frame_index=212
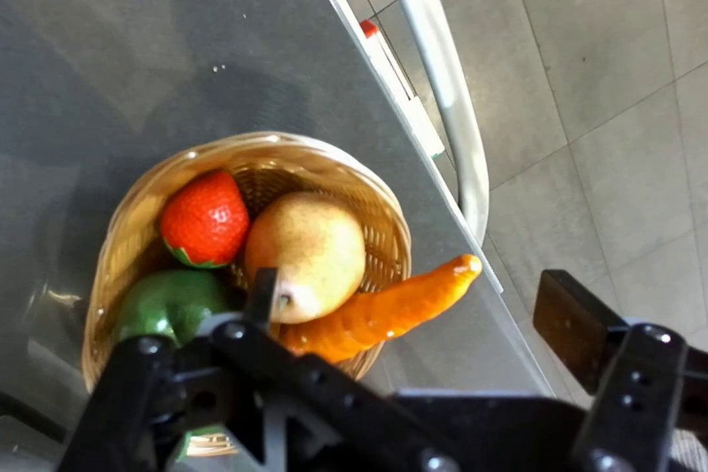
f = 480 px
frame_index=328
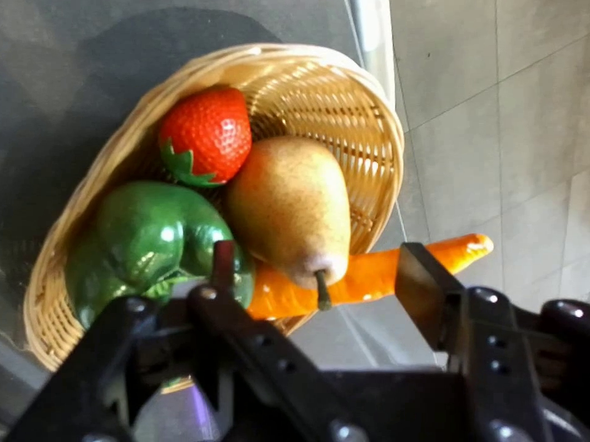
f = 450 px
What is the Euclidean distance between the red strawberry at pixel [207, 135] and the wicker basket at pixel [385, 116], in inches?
3.2

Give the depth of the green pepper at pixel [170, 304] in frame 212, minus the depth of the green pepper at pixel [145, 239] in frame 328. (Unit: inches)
1.6

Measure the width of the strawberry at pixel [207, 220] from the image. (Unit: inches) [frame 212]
1.6

